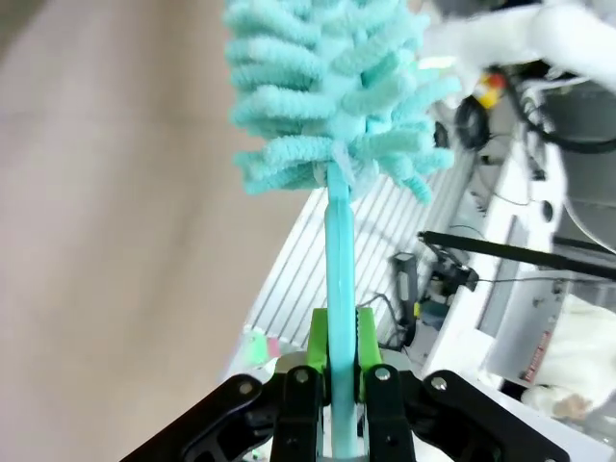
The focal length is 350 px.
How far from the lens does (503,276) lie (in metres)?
0.859

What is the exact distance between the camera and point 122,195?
0.994ft

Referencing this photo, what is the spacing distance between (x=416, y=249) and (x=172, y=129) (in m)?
0.616

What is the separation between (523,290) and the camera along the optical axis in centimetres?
92.6

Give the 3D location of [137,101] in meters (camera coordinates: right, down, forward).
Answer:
(-0.167, -0.131, 0.293)

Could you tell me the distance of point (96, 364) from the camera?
0.305 m

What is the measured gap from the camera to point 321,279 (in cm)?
64.0

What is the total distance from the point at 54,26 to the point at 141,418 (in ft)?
1.421

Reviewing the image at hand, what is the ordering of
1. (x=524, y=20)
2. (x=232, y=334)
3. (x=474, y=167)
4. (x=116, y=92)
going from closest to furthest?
(x=116, y=92), (x=232, y=334), (x=524, y=20), (x=474, y=167)

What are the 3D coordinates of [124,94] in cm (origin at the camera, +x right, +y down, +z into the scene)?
(-17.8, -13.6, 28.4)

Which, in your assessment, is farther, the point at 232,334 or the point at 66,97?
the point at 232,334

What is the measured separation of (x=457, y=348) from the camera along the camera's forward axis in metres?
0.773

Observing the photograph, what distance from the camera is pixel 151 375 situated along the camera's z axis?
1.128 ft

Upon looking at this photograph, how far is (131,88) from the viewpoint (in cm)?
28.6

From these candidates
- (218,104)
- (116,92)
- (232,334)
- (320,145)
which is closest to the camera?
(320,145)

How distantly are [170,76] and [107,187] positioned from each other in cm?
12.6

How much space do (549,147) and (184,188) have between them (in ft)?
3.865

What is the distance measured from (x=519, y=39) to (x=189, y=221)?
2.076ft

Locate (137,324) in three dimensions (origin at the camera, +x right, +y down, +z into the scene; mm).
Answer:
(-181, 93, 329)

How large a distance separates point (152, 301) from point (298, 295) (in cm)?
31.7

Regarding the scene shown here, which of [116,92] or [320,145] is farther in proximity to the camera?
[116,92]

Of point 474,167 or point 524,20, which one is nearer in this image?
point 524,20

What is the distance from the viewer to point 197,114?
1.085 feet
